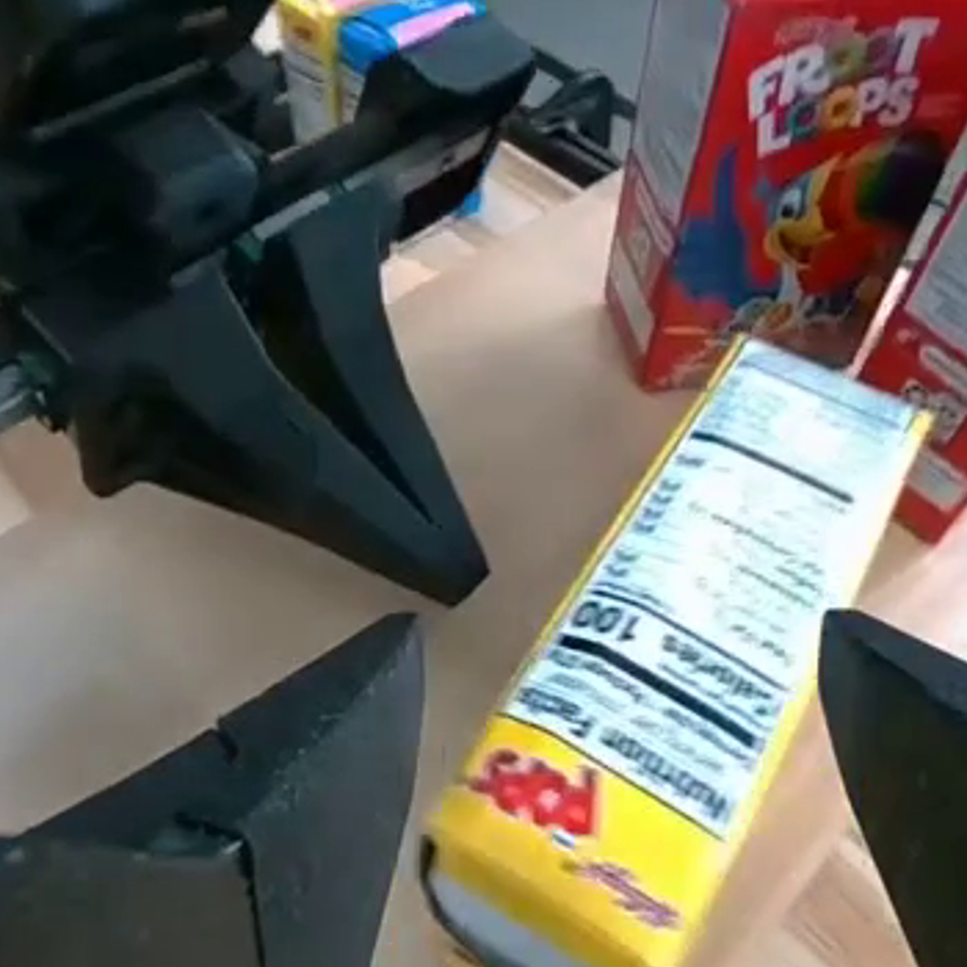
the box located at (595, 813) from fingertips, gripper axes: 0.005m to the left / 0.025m down / 0.001m back.
